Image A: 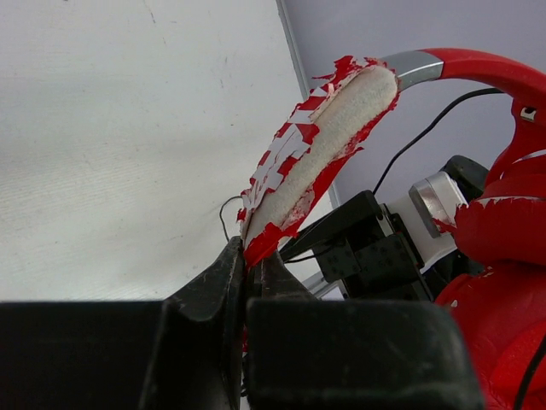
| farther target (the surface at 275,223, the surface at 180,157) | The surface at 180,157. |
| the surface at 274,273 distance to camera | 4.0 inches. |
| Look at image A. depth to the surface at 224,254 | 4.8 inches. |
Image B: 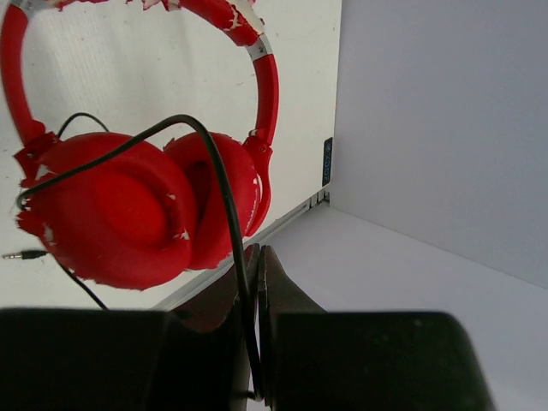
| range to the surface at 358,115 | 26.4 inches. |
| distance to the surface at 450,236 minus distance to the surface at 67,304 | 10.7 inches. |
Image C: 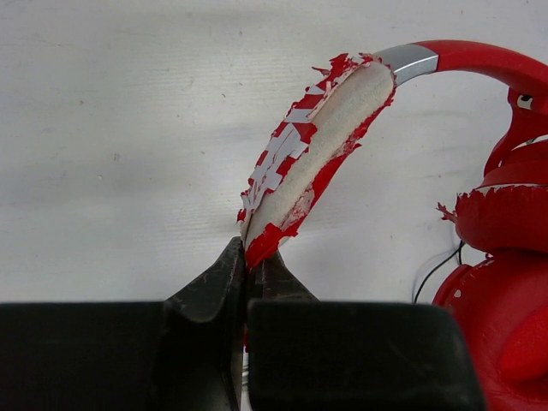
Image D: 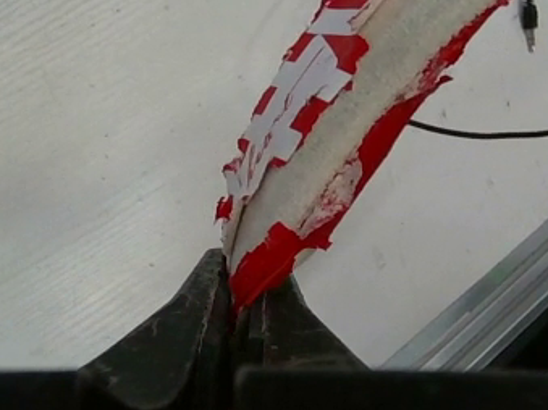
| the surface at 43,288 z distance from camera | 11.7 inches. |
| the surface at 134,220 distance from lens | 12.3 inches. |
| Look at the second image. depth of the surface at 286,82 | 21.6 inches. |
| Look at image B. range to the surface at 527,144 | 20.1 inches. |
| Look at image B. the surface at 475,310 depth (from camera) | 21.7 inches. |
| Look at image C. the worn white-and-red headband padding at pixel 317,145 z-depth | 3.9 inches. |
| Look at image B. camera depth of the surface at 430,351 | 1.2 inches. |
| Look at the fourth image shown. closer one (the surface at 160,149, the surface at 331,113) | The surface at 331,113. |
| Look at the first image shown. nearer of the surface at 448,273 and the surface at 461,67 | The surface at 461,67. |
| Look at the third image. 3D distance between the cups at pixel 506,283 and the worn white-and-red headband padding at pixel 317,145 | 4.5 inches. |
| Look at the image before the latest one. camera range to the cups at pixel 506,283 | 5.8 inches. |
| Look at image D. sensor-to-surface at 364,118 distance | 4.0 inches. |
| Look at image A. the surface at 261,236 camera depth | 4.3 inches. |
